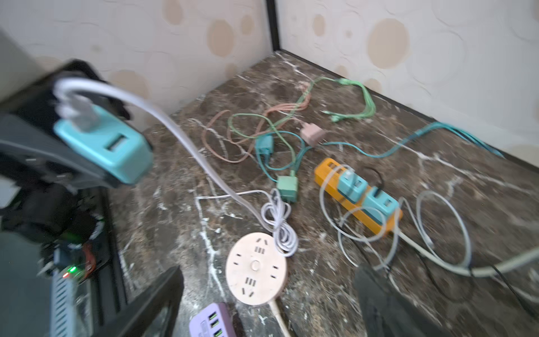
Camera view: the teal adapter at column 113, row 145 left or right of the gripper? left
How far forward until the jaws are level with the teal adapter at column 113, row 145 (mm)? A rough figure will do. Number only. 48
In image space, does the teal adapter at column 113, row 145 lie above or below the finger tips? above
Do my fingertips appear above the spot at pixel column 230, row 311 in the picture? yes
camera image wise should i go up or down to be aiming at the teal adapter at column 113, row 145 up
